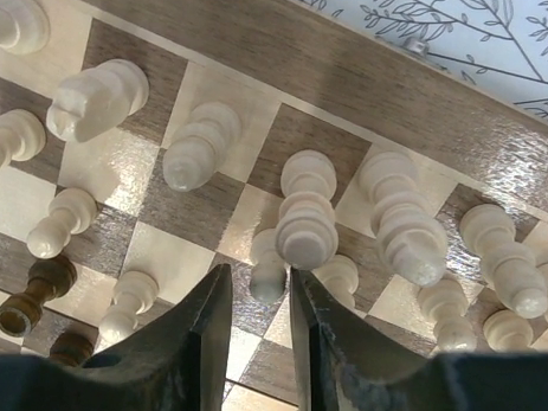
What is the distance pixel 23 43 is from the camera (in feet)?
0.426

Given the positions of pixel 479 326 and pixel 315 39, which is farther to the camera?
pixel 479 326

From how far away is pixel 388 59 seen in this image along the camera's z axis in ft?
0.441

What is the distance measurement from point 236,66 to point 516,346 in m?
0.132

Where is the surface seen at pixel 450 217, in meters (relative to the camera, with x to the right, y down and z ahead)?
(0.058, 0.004, 0.154)

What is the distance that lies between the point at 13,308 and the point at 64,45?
0.283ft

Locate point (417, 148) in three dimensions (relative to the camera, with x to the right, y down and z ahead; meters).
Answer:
(0.044, -0.018, 0.145)

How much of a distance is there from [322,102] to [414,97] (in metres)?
0.027

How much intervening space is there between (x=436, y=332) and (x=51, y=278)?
0.448 feet

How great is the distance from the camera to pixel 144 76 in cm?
14.1

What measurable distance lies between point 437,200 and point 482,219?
0.048ft

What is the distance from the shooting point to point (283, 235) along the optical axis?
11.1 cm

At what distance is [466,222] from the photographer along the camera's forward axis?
0.492ft

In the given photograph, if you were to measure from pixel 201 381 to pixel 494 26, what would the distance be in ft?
0.458

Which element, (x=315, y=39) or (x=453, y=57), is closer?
(x=315, y=39)

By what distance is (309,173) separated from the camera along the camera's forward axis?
0.449 ft

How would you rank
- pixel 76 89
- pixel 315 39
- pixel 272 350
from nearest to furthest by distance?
pixel 76 89
pixel 315 39
pixel 272 350

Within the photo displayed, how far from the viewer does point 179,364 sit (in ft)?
0.239

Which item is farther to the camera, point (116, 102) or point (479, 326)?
point (479, 326)

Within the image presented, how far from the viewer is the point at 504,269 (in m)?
0.125

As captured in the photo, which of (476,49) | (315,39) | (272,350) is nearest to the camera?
(315,39)

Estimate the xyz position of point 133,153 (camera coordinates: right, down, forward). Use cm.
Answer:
(-4.7, -1.7, 15.4)

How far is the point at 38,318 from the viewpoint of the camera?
0.155 metres
